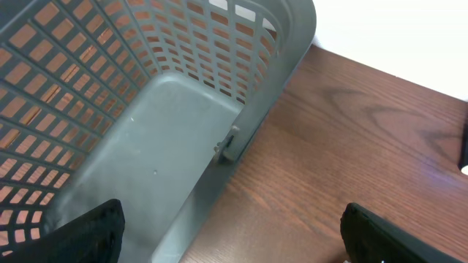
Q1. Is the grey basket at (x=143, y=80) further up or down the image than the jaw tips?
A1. The grey basket at (x=143, y=80) is further up in the image.

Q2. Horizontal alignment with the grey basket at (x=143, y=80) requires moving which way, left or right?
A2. The answer is left.

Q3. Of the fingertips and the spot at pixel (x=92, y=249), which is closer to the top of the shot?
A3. The fingertips are closer to the top edge than the spot at pixel (x=92, y=249).

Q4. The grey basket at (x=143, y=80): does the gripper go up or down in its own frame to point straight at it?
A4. Move the gripper down.

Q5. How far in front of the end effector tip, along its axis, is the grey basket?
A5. Still 14.7in.

